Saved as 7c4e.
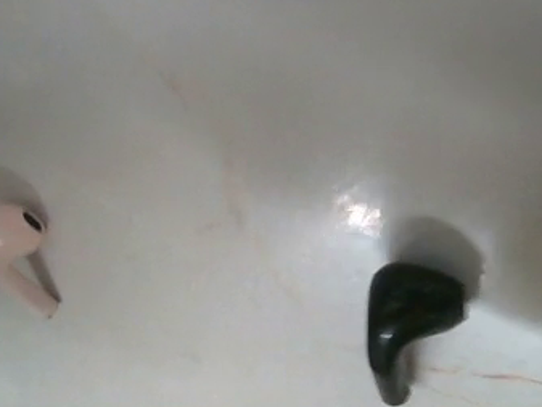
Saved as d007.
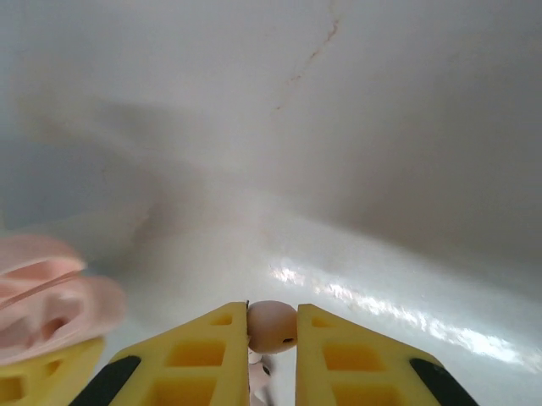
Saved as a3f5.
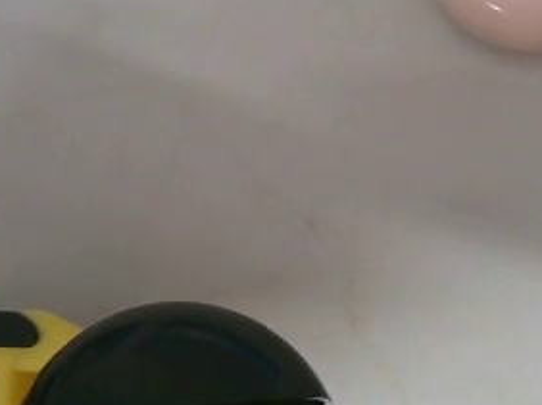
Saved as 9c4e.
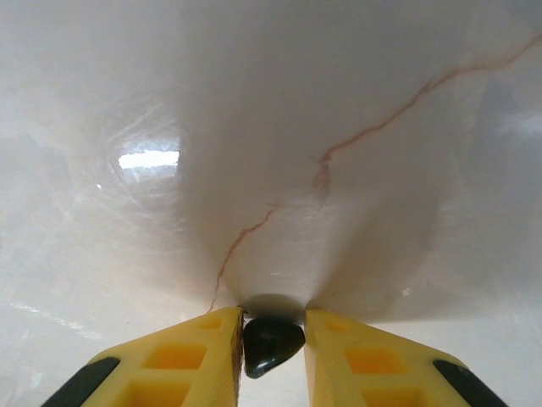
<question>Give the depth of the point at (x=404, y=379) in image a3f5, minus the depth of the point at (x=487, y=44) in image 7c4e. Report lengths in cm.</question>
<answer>10</answer>
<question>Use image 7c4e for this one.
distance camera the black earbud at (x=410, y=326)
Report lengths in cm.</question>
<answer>10</answer>
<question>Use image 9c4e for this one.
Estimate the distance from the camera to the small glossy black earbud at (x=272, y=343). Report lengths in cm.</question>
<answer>9</answer>
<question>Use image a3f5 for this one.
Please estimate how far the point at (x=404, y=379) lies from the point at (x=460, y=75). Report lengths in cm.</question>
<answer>8</answer>
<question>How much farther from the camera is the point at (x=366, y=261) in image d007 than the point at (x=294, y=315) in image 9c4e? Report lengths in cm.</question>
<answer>3</answer>
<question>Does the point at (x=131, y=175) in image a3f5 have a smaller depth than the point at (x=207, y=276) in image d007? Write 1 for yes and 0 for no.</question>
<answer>0</answer>
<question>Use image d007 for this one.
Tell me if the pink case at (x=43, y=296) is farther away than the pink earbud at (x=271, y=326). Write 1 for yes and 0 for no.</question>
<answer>1</answer>
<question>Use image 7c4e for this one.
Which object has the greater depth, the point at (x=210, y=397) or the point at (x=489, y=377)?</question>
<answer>point at (x=210, y=397)</answer>
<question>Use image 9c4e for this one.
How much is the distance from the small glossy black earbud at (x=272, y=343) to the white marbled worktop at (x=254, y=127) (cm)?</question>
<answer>6</answer>
